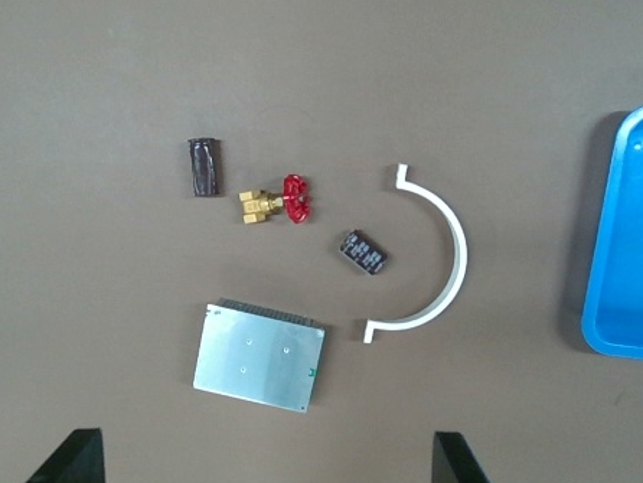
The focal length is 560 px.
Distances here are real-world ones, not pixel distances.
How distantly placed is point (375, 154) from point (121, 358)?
376 millimetres

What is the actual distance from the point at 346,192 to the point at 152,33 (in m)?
0.272

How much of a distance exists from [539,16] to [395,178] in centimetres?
22.2

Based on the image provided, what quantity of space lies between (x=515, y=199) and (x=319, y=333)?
25.8 centimetres

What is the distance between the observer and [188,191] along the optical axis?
62.1cm

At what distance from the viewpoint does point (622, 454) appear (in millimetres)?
649

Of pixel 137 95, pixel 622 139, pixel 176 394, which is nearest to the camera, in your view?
pixel 622 139

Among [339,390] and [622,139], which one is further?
[339,390]

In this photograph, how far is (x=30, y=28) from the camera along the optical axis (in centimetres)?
60.2

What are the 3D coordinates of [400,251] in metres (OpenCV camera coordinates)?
(0.087, 0.011, 0.625)

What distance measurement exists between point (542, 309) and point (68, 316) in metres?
0.544

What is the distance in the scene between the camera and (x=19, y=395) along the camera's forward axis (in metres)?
0.657

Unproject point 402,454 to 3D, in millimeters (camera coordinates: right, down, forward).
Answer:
(95, 251, 655)

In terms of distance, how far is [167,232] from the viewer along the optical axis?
62.8cm

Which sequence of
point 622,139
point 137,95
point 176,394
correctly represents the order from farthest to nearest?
point 176,394
point 137,95
point 622,139

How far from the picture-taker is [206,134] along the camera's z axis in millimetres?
613

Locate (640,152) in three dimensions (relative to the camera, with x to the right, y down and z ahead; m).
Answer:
(0.339, -0.095, 0.603)

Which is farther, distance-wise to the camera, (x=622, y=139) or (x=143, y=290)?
(x=143, y=290)

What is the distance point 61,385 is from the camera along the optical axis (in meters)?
0.654

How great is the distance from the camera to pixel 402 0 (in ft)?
1.936

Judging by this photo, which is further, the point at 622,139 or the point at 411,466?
the point at 411,466

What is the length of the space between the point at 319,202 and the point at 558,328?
0.993ft

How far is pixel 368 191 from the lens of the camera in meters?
0.617
